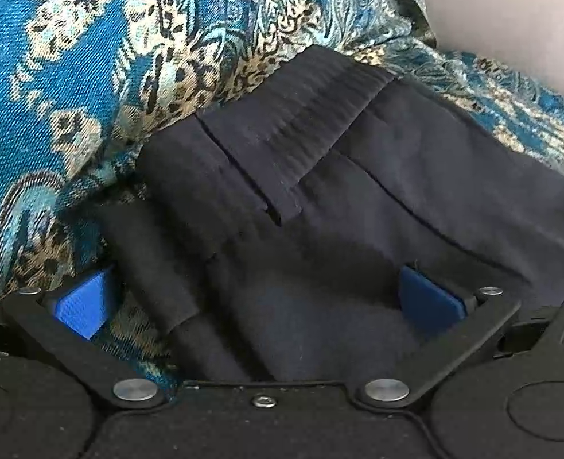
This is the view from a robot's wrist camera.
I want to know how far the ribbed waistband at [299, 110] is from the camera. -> approx. 17.6 centimeters
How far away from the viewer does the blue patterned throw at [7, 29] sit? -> approx. 11.2 centimeters
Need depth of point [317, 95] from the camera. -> approx. 18.3 centimeters
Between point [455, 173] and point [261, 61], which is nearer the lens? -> point [455, 173]
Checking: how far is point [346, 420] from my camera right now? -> approx. 5.9 centimeters
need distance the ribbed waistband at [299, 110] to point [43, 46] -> approx. 10.7 centimeters
